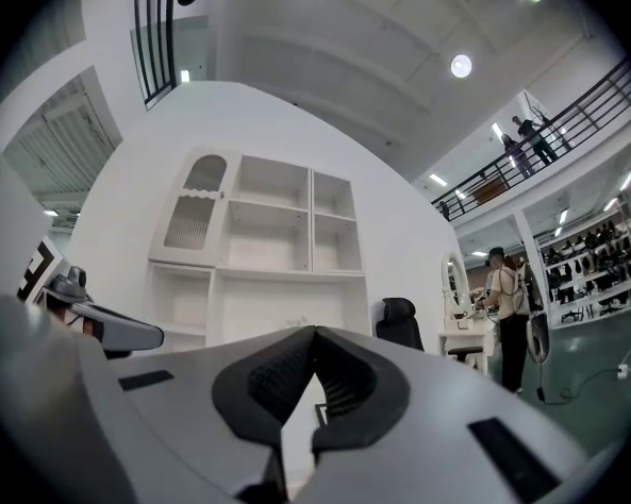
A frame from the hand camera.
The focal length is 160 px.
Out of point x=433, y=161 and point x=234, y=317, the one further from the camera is point x=433, y=161.
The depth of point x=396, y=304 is 96.3 centimeters.
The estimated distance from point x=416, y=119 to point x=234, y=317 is 590.2 centimeters.
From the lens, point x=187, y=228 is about 55.6 centimeters away.
